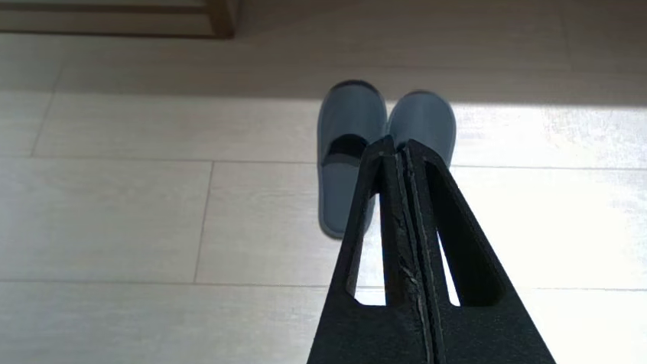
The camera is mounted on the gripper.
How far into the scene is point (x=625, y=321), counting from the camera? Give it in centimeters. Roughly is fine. 65
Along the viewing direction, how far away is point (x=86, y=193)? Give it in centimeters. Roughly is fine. 77
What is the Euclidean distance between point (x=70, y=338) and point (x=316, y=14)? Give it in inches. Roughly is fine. 26
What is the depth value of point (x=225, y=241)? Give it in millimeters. 734
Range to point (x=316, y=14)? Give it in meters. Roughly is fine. 0.91
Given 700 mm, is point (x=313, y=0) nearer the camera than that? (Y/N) N
